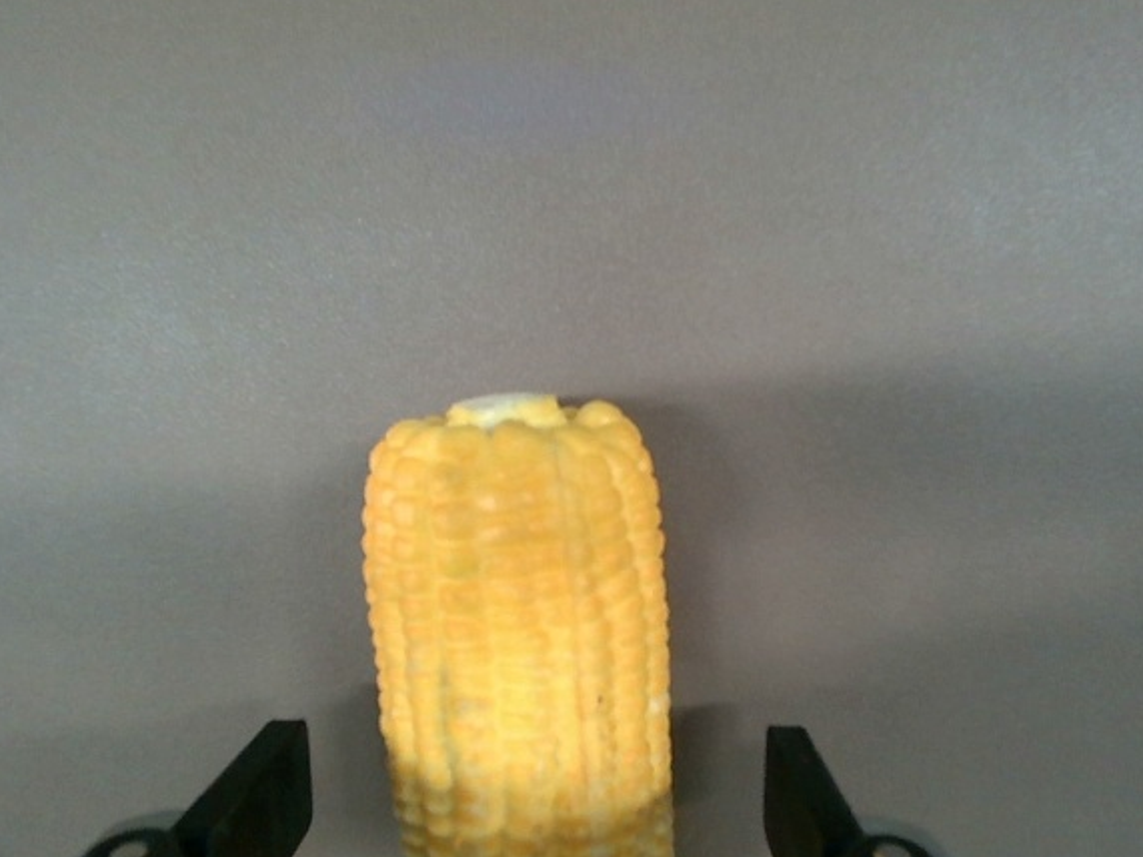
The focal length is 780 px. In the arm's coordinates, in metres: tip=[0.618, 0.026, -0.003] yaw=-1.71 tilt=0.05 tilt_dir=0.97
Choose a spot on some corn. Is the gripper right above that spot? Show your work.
Corn: at (513, 519)
Where the gripper would land: (544, 743)
Error right in the image ≈ 0.001 m
Error up in the image ≈ 0.056 m
Image right, in the arm's axes = (cos(yaw), sin(yaw)) = (cos(-1.71), sin(-1.71)) = (-0.139, -0.990)
Image up, in the arm's axes = (-sin(yaw), cos(yaw)) = (0.990, -0.139)
Move = error right × image right + error up × image up = 0.001 × (-0.139, -0.990) + 0.056 × (0.990, -0.139) = (0.055, -0.009) m
Goal = tip + move = (0.618, 0.026) + (0.055, -0.009) = (0.673, 0.017) m
Distance to move = √(0.055² + (-0.009)²) = 0.056 m
Lined up (within 0.02 m)? 0.056 ≥ 0.02, so no
